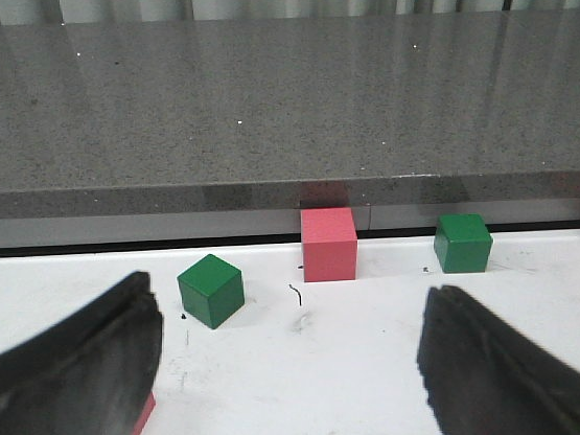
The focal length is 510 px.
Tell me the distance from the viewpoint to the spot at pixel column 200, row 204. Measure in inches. 23.8
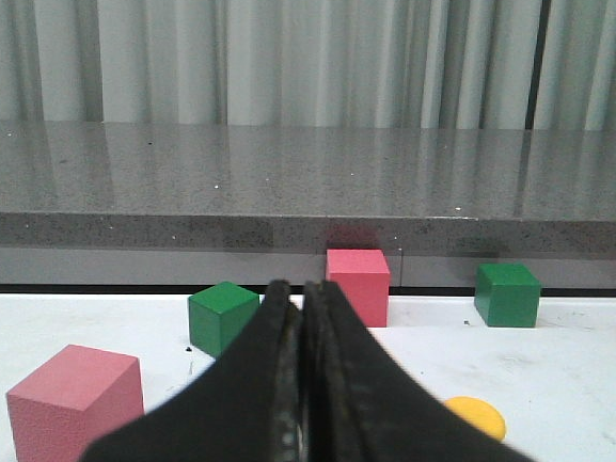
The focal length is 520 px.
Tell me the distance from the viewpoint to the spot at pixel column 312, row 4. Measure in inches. 42.7
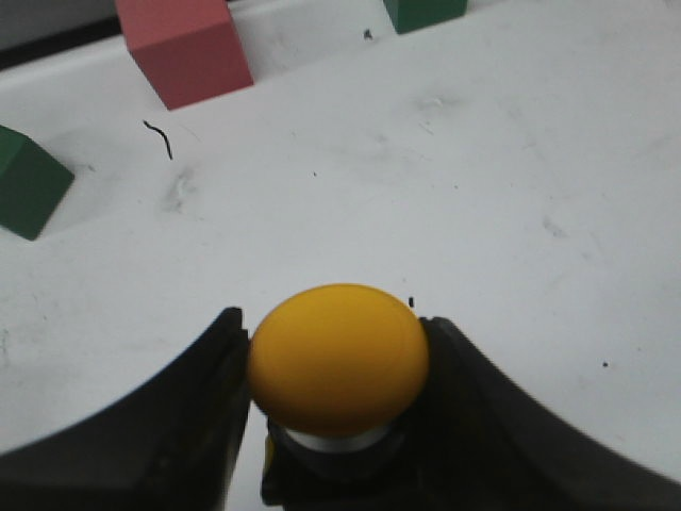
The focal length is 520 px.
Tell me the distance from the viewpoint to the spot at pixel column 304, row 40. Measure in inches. 14.1
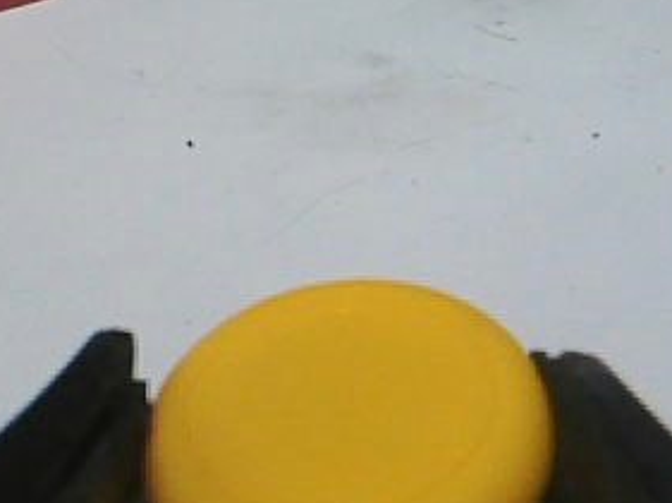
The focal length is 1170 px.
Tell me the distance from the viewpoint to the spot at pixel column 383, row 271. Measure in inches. 8.7
